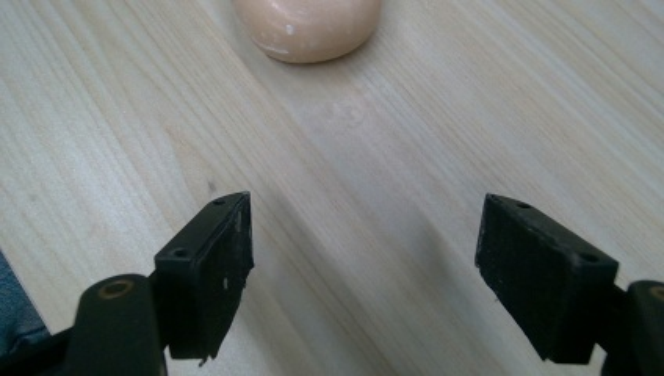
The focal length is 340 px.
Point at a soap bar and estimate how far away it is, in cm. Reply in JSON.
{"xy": [303, 30], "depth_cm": 11.4}
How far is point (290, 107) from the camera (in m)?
0.130
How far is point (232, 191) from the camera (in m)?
0.123
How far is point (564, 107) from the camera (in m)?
0.131
